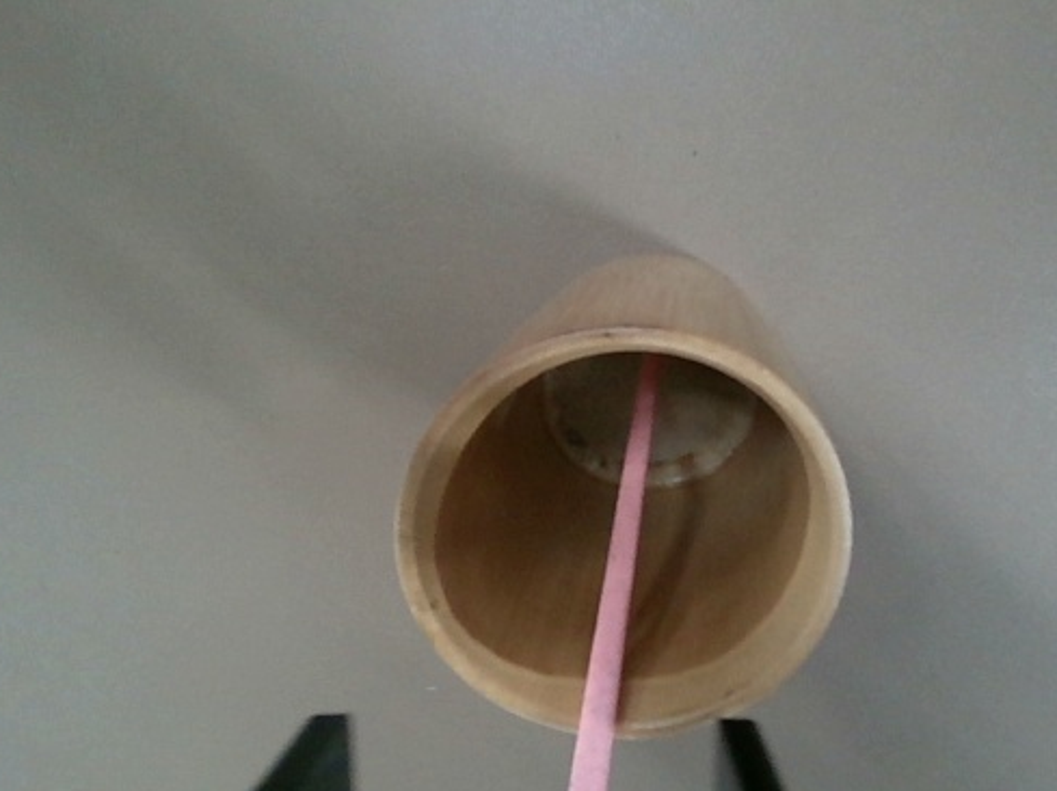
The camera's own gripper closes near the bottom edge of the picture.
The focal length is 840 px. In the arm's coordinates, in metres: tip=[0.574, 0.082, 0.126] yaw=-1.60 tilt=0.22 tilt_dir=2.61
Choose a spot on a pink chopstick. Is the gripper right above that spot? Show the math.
Pink chopstick: at (612, 619)
Where the gripper would land: (599, 510)
Gap right in the picture ≈ 0.013 m
Gap up in the picture ≈ 0.023 m (measured in the arm's xy plane; from this camera angle, the point appears below the landing spot)
Picture right, in the arm's axes = (cos(yaw), sin(yaw)) = (cos(-1.60), sin(-1.60)) = (-0.029, -1.000)
Picture up, in the arm's axes = (-sin(yaw), cos(yaw)) = (1.000, -0.029)
Move = gap right × picture right + gap up × picture up = 0.013 × (-0.029, -1.000) + 0.023 × (1.000, -0.029) = (0.023, -0.014) m
New position = tip + move = (0.574, 0.082) + (0.023, -0.014) = (0.597, 0.068) m
Length of the move = √(0.023² + (-0.014)²) = 0.027 m
Lined up (within 0.02 m)? 0.027 ≥ 0.02, so no
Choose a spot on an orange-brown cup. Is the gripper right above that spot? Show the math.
Orange-brown cup: at (731, 556)
Where the gripper would land: (599, 510)
Gap right in the picture ≈ 0.039 m
Gap up in the picture ≈ 0.020 m (measured in the arm's xy plane; from this camera angle, the point appears below the landing spot)
Picture right, in the arm's axes = (cos(yaw), sin(yaw)) = (cos(-1.60), sin(-1.60)) = (-0.029, -1.000)
Picture up, in the arm's axes = (-sin(yaw), cos(yaw)) = (1.000, -0.029)
Move = gap right × picture right + gap up × picture up = 0.039 × (-0.029, -1.000) + 0.020 × (1.000, -0.029) = (0.019, -0.040) m
New position = tip + move = (0.574, 0.082) + (0.019, -0.040) = (0.593, 0.042) m
Length of the move = √(0.019² + (-0.040)²) = 0.044 m
Lined up (within 0.02 m)? 0.044 ≥ 0.02, so no
